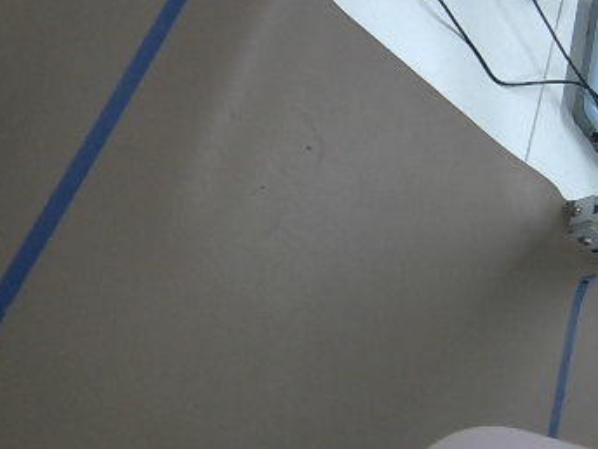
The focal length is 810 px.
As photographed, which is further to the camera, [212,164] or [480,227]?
[480,227]

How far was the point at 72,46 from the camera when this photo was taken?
448 mm

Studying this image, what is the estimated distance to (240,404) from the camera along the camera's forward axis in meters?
0.454

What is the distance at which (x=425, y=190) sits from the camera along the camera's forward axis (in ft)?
1.902

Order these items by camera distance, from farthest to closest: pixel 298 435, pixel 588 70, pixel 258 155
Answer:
1. pixel 588 70
2. pixel 258 155
3. pixel 298 435

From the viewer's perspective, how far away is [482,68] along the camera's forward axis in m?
0.826

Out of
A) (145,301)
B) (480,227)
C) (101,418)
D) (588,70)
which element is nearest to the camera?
(101,418)

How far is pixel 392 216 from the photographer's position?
1.823 feet

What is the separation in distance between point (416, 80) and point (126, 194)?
10.12 inches

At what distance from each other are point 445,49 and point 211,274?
43.9 centimetres

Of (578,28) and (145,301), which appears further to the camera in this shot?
(578,28)

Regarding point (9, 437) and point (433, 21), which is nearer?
point (9, 437)

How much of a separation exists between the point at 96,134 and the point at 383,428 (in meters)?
0.249

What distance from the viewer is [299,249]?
503 millimetres

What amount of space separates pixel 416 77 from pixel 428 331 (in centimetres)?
19.1

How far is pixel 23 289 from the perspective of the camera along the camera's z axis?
40.1cm

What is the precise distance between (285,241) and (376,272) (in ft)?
0.241

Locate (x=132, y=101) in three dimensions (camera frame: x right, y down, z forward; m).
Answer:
(-0.093, -0.069, 0.461)

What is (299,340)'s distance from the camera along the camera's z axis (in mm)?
487

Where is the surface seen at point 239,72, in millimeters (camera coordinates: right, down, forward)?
(-37, -95, 508)

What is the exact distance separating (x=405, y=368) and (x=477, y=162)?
18.1 cm

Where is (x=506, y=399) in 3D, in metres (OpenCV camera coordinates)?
(0.150, 0.126, 0.578)

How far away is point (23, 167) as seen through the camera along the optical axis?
0.416 metres
